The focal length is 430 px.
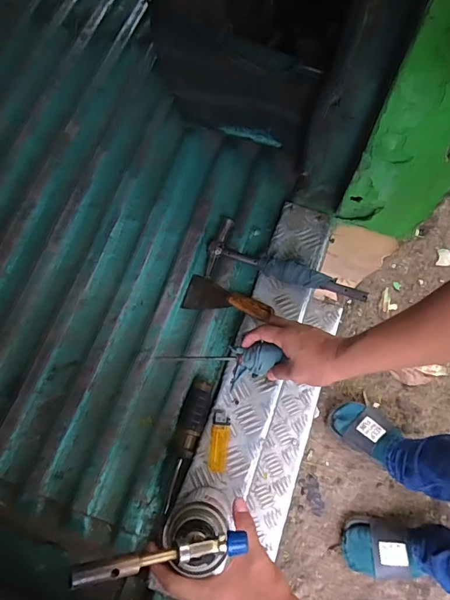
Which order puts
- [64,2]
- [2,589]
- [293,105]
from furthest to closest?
[64,2]
[293,105]
[2,589]

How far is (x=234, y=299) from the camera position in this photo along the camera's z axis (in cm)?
65.3

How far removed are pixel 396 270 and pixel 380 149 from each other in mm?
733

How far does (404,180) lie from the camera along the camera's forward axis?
578 millimetres

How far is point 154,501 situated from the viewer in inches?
23.09

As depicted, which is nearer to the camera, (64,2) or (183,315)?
(183,315)

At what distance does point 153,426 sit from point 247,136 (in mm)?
488

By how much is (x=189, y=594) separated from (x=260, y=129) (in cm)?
63.9

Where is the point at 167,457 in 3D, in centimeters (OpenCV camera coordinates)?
(-8.1, 22.0, 60.3)

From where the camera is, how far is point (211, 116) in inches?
28.33

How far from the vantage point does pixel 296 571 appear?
3.126ft

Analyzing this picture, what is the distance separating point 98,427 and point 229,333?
23.4 cm

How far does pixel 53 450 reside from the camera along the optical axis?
1.986 ft

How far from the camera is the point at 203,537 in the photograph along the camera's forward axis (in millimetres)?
393

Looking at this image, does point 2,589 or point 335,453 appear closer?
point 2,589

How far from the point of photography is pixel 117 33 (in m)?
0.851

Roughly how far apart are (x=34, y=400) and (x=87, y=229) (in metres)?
0.281

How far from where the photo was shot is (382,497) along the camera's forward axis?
1.007 m

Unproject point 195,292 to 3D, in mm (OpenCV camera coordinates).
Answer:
(-47, -12, 686)

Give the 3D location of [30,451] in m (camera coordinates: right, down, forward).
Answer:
(-0.271, 0.212, 0.603)

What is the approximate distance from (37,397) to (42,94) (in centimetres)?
54.5

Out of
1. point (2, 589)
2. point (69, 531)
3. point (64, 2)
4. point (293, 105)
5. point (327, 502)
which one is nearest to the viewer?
point (2, 589)

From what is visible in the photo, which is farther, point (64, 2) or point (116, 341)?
point (64, 2)
